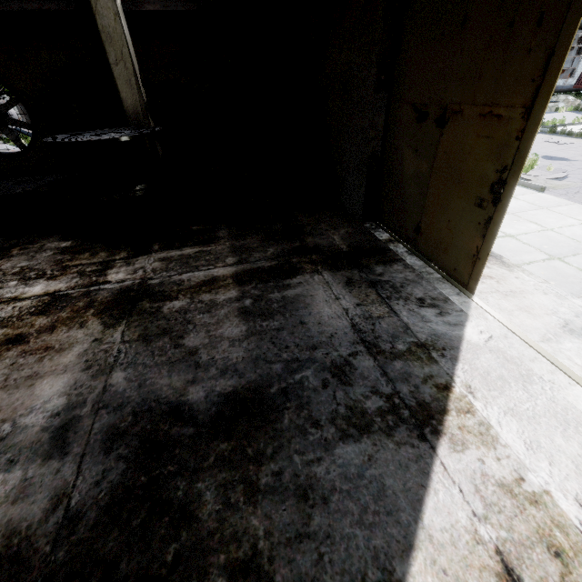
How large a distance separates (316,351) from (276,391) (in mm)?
641

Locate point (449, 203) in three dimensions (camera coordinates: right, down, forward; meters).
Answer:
(2.14, -1.19, 3.93)

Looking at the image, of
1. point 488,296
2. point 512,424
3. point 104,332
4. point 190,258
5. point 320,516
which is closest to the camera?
point 320,516

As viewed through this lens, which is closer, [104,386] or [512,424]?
[512,424]

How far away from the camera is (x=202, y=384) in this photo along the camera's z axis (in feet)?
9.48

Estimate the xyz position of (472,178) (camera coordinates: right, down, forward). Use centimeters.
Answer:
(219, -135, 351)

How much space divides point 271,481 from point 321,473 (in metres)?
0.38

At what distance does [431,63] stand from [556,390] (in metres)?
4.10

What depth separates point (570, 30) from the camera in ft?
7.68

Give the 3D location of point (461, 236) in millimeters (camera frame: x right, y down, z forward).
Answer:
(2244, -712, 3830)

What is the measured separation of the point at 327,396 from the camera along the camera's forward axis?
2.71 meters

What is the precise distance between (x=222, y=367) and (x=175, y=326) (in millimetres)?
998

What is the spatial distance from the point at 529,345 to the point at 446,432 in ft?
5.10

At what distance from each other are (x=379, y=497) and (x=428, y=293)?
2.67 metres

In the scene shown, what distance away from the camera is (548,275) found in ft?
15.8

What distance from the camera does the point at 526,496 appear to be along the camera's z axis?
6.57 ft

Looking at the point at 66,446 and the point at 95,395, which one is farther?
the point at 95,395

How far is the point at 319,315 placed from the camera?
3.67m

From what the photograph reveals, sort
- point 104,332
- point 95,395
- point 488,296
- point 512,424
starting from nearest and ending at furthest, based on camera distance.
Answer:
1. point 512,424
2. point 95,395
3. point 104,332
4. point 488,296

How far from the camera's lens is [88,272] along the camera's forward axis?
4832 millimetres

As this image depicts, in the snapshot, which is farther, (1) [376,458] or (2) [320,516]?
(1) [376,458]

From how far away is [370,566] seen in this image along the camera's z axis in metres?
1.75

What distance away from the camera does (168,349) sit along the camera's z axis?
10.8ft
